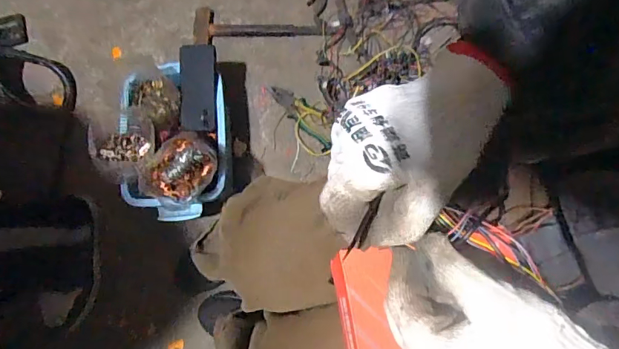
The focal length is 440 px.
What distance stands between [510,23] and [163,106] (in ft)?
2.22

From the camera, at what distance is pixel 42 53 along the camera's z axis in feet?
3.20

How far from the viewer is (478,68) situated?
267 mm

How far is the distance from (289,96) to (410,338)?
2.434 ft

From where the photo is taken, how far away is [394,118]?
0.26 metres

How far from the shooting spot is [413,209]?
27.1 centimetres

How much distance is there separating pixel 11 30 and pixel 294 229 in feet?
3.00

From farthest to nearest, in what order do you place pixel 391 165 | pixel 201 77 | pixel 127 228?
pixel 127 228
pixel 201 77
pixel 391 165

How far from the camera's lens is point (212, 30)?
0.94 m

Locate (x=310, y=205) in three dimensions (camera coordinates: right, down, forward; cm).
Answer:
(0.1, 3.3, 46.1)

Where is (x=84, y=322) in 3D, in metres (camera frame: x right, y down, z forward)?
(-0.444, 0.292, 0.858)

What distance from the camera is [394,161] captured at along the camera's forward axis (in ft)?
0.82

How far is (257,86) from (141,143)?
29.5 centimetres

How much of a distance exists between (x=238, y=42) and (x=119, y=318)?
0.63 meters

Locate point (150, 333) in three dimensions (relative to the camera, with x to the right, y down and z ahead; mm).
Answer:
(-320, 320, 876)

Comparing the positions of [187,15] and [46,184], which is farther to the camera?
[187,15]

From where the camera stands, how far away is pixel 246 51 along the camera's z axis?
0.96m

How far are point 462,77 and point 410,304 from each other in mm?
142

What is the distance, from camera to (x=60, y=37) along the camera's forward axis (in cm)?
98.4

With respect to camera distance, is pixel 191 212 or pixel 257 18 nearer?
pixel 191 212

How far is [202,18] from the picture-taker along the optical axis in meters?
0.97

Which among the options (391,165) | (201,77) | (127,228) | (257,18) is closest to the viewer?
(391,165)

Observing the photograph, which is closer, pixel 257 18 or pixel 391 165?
pixel 391 165
